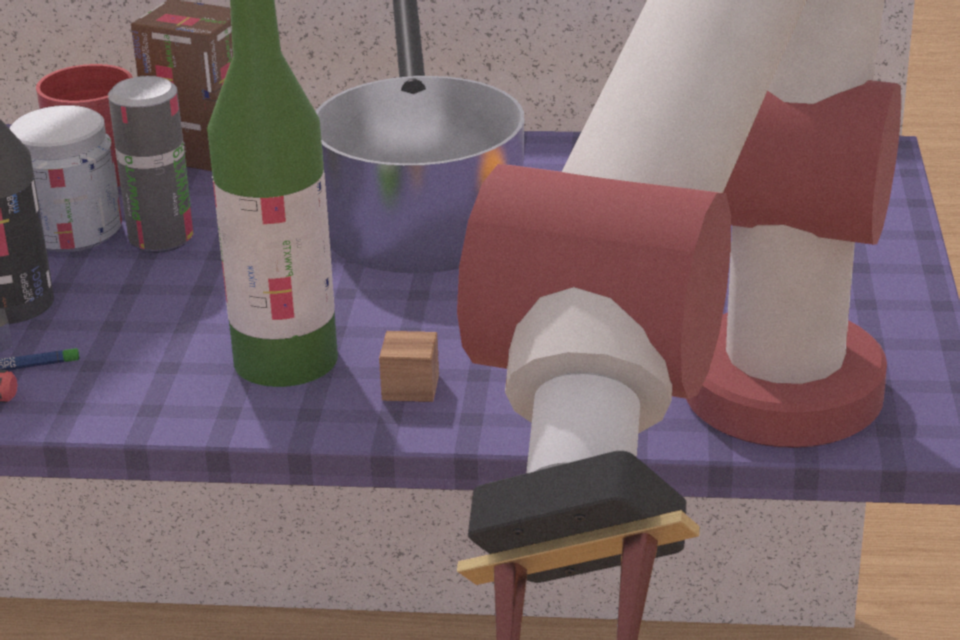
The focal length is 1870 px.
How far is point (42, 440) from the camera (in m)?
1.277
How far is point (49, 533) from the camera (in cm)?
218.4
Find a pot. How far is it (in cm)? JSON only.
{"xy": [412, 128], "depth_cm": 157.9}
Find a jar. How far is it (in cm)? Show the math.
Pixel: (72, 176)
Edges: (52, 107), (94, 246)
Apparent size = sqrt((94 - 52)**2 + (246 - 107)**2) = 145 px
Physical size ~ 11.7 cm
Distance = focal length * physical size / apparent size = 1870 * 11.7 / 145 = 150.9 cm
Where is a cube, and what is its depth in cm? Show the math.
Pixel: (409, 366)
Edges: (409, 331), (409, 400)
Apparent size = 400 - 331 = 69 px
Physical size ~ 4.9 cm
Distance = focal length * physical size / apparent size = 1870 * 4.9 / 69 = 132.8 cm
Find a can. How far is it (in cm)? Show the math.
Pixel: (151, 163)
Edges: (140, 77), (164, 251)
Apparent size = sqrt((164 - 140)**2 + (251 - 77)**2) = 176 px
Physical size ~ 13.9 cm
Distance = focal length * physical size / apparent size = 1870 * 13.9 / 176 = 147.7 cm
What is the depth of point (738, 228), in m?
1.220
